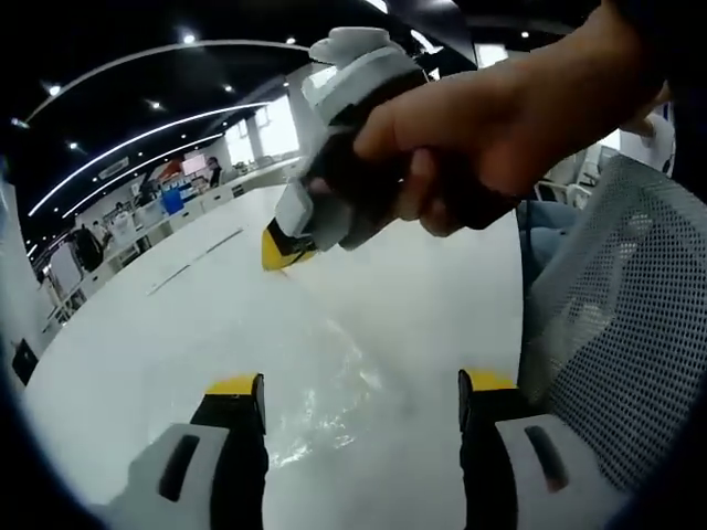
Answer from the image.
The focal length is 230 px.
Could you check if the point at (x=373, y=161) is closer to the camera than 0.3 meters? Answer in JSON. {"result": true}
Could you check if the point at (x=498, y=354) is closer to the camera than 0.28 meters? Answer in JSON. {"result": true}
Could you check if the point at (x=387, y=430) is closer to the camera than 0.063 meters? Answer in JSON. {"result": false}
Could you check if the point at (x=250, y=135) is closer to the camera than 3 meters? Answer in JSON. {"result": false}
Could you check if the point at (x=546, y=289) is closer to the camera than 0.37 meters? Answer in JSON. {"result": true}
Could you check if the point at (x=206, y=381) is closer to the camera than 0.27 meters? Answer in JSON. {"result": true}
